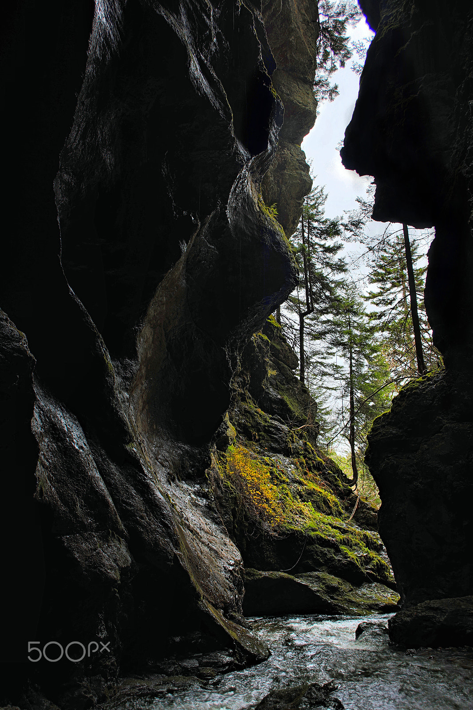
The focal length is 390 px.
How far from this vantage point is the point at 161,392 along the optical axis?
8.62m

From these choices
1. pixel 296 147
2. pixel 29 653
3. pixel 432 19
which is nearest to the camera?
pixel 29 653

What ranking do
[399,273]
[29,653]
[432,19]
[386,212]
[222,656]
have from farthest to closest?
[399,273]
[386,212]
[432,19]
[222,656]
[29,653]

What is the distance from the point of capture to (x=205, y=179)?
26.0 ft

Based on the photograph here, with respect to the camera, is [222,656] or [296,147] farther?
[296,147]

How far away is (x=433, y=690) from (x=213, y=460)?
281 inches

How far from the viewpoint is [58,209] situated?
5672mm

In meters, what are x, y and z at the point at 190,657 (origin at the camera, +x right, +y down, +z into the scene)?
(-0.58, 3.80, 4.92)

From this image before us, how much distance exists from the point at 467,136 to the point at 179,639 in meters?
9.60

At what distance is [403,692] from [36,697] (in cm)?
359

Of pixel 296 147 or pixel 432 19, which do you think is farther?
pixel 296 147

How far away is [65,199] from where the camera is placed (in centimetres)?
592

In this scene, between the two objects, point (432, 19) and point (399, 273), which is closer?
point (432, 19)

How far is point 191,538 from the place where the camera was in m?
6.79

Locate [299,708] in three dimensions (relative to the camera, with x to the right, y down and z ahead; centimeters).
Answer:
(59, 331, 366)

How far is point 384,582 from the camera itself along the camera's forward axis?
1117 cm

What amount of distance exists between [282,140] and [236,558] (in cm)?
1829

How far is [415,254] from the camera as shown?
40.9 feet

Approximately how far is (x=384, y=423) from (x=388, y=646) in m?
4.63

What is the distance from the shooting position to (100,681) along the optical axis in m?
4.04

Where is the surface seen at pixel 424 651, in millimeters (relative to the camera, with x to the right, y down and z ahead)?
(2602, 4098, 5406)

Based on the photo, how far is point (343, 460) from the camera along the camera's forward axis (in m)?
28.4

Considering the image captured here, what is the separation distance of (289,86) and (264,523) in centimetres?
1772
